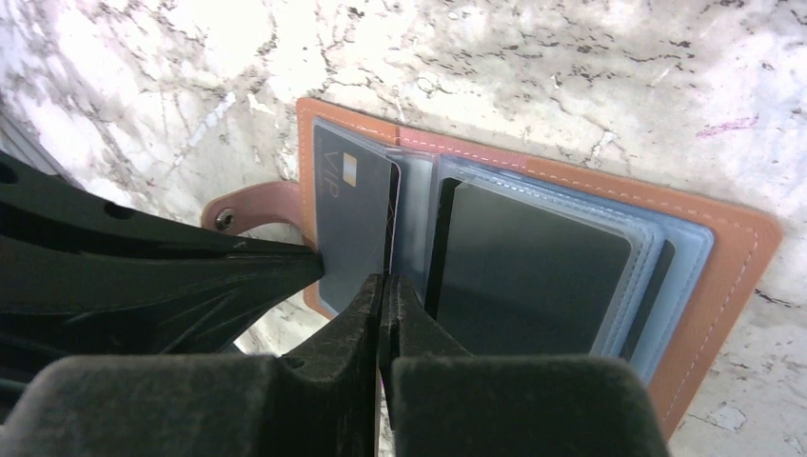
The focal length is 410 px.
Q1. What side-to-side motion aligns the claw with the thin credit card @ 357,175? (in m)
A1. left 0.012 m

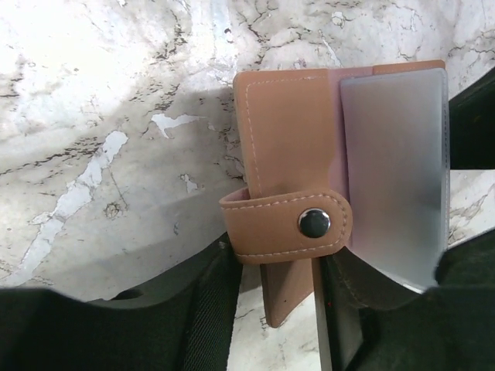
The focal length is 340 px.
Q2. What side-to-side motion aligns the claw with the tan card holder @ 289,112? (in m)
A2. right 0.006 m

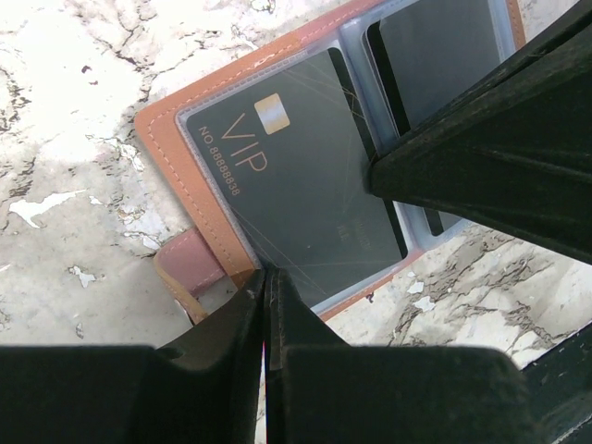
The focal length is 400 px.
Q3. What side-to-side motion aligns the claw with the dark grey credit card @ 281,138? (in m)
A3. right 0.006 m

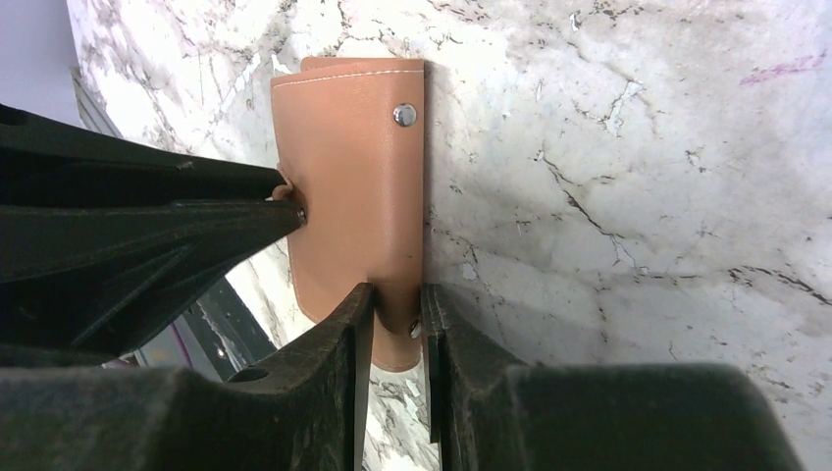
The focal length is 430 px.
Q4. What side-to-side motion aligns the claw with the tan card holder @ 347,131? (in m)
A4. left 0.016 m

